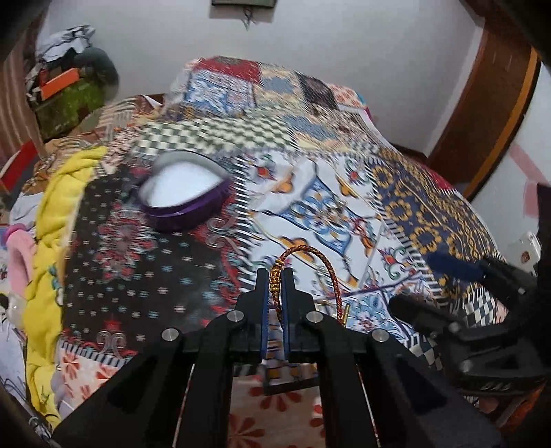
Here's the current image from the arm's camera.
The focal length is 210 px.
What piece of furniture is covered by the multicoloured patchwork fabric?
Bed
Estimate the distance that separates the spot at 186,196 and the surface at 300,369. I need it in centimetres. Round it. Digits only.
19
depth of the spot at 186,196
I need it in centimetres. Round it. Digits only.
20
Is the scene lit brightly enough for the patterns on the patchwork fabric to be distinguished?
Yes, the lighting is sufficient for the patterns to be seen clearly.
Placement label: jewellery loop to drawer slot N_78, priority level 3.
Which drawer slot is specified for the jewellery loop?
Drawer slot N_78
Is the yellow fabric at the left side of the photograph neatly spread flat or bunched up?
The yellow fabric is bunched up.
